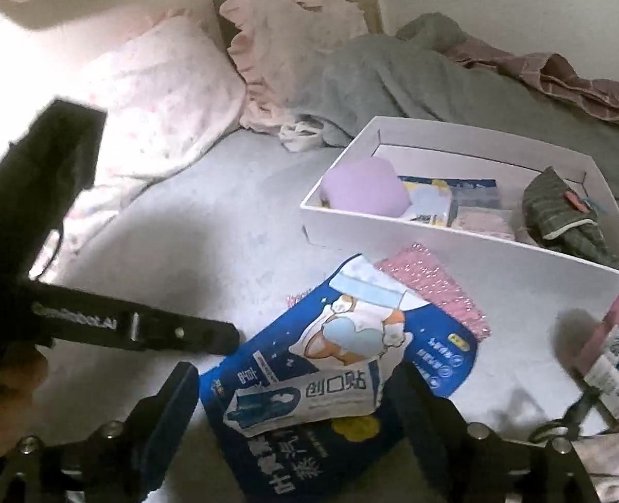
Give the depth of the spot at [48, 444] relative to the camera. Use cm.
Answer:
About 12.7cm
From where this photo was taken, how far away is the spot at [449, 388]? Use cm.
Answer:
About 11.5cm
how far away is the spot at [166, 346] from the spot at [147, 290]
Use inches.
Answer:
About 5.5in
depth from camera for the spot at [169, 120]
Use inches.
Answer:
About 19.8in
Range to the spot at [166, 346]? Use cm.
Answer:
About 12.8cm
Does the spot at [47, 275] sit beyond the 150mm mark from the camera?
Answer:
Yes
